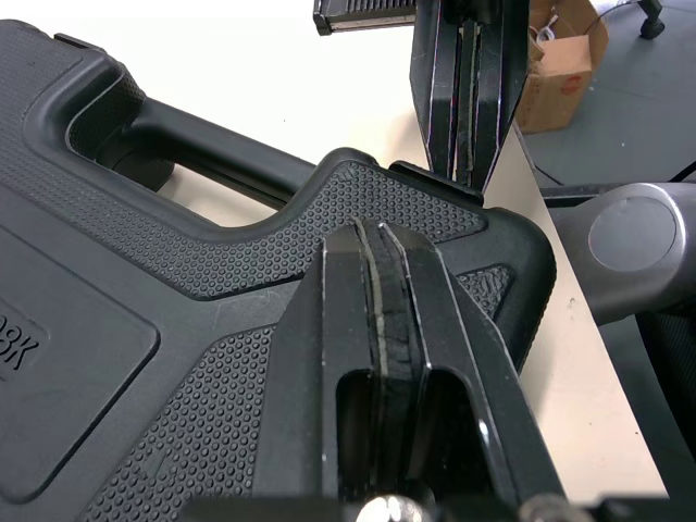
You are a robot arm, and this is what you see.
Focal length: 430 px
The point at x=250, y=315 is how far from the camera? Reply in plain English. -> The camera is separated from the point at x=250, y=315 by 0.106 m.
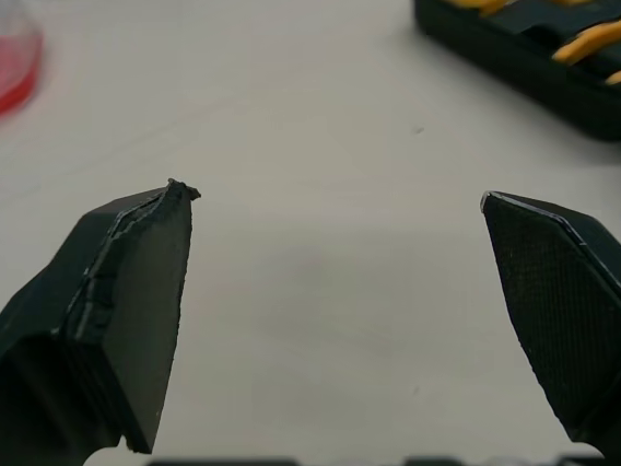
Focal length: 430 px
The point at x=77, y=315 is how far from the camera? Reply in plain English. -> The camera is separated from the point at x=77, y=315 by 0.057 m.
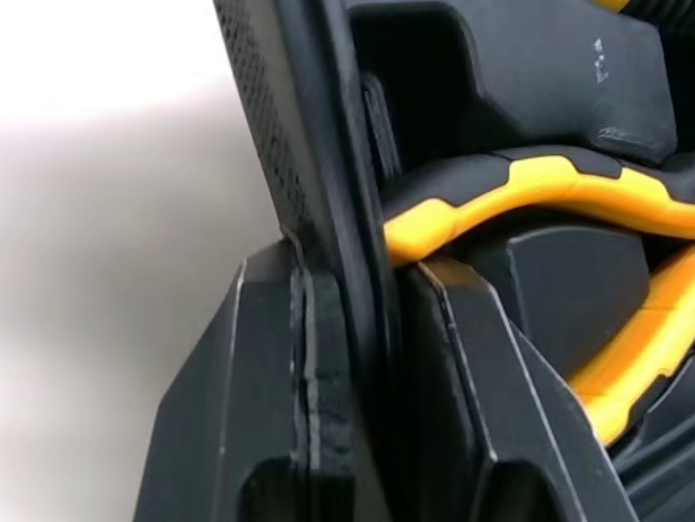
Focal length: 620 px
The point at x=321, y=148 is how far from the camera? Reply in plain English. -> The camera is separated from the point at x=321, y=148 by 0.068 m.
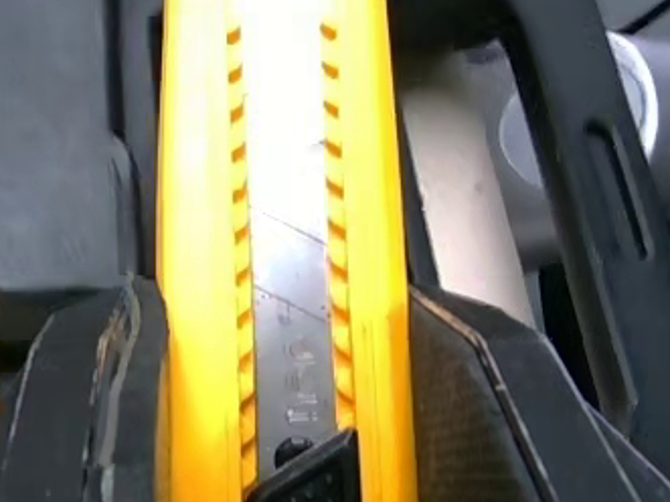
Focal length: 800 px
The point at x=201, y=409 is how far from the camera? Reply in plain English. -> The camera is separated from the point at x=201, y=409 by 0.090 m.
